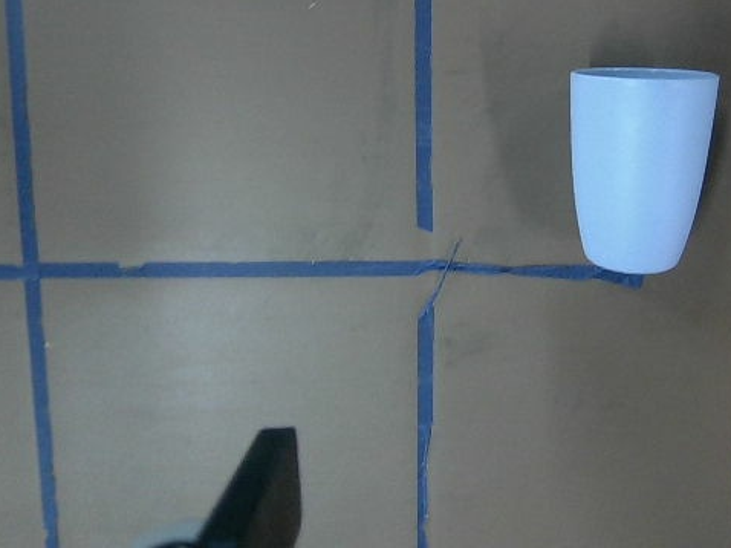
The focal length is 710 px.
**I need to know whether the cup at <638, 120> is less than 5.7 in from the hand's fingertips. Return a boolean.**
false

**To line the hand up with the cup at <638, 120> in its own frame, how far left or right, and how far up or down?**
3.0 in right and 2.7 in up

